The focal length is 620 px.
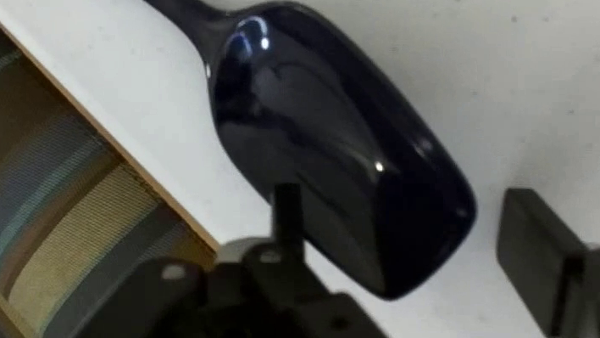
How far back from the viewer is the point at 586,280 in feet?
0.40

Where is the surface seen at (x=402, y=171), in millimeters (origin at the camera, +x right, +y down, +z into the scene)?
(23, 0, 141)

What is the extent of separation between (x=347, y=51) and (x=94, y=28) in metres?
0.09

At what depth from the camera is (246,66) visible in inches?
6.04

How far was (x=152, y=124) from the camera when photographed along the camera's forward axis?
0.19 m

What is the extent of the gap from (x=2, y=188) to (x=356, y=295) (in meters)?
0.18

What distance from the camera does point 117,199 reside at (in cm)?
27.0

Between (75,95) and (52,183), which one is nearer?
(75,95)

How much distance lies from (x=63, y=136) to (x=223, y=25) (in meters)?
0.14

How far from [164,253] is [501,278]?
146mm

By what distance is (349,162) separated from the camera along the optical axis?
0.14 metres

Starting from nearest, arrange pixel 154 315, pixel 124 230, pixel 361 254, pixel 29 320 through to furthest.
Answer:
pixel 154 315 → pixel 361 254 → pixel 124 230 → pixel 29 320

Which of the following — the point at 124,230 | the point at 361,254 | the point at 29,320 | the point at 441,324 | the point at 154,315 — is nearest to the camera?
the point at 154,315

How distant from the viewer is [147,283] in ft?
0.37

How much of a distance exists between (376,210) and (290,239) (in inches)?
0.91

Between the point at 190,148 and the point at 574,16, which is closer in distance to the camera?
the point at 574,16

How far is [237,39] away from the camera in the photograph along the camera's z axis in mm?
154

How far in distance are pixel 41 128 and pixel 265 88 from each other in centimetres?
16.1

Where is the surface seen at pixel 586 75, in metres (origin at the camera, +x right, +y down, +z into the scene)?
(0.074, -0.024, 0.161)

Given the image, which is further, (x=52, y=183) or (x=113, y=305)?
(x=52, y=183)

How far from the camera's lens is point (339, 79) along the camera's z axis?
144 millimetres

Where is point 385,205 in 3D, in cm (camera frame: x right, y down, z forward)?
(1.9, 0.8, 14.3)

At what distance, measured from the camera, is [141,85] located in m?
0.19
